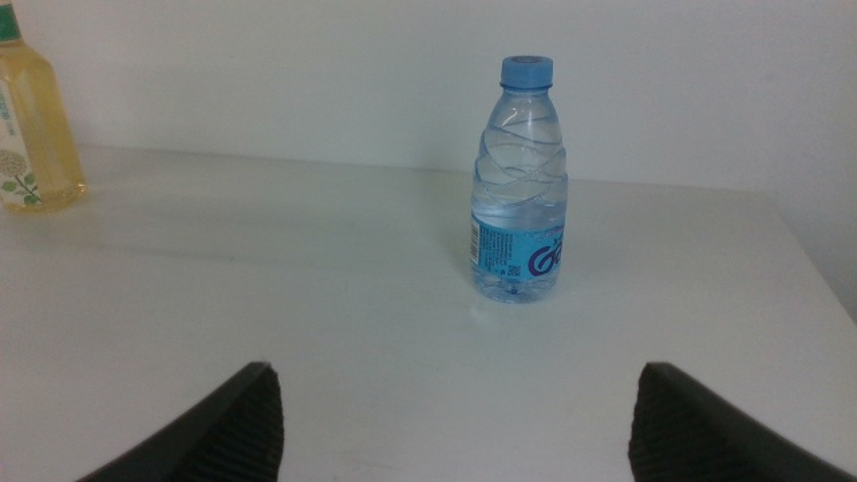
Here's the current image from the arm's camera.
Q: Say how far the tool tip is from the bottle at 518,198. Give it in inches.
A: roughly 11.1 in
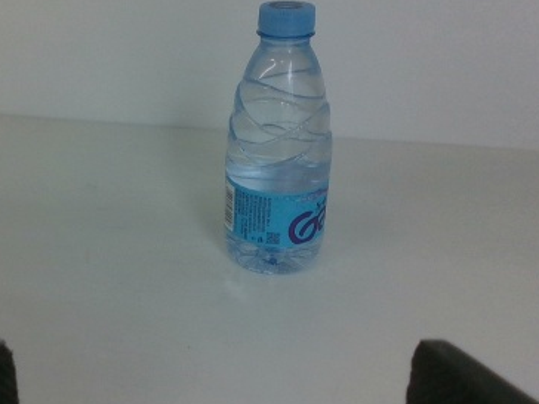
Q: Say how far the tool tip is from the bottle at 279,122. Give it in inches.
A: roughly 10.9 in
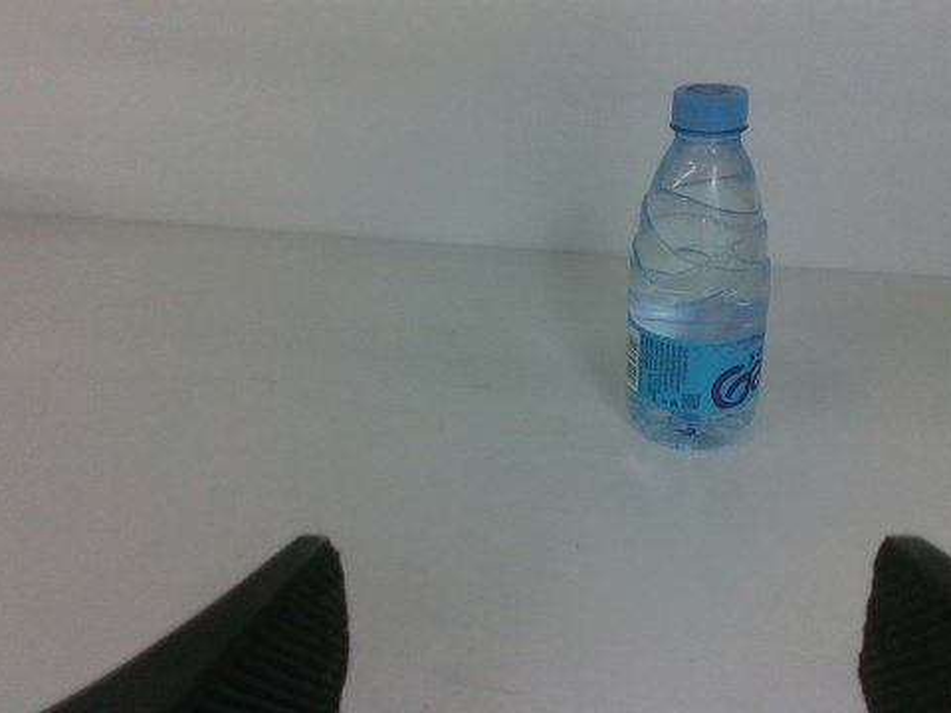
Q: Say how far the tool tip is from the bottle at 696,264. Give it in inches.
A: roughly 10.9 in
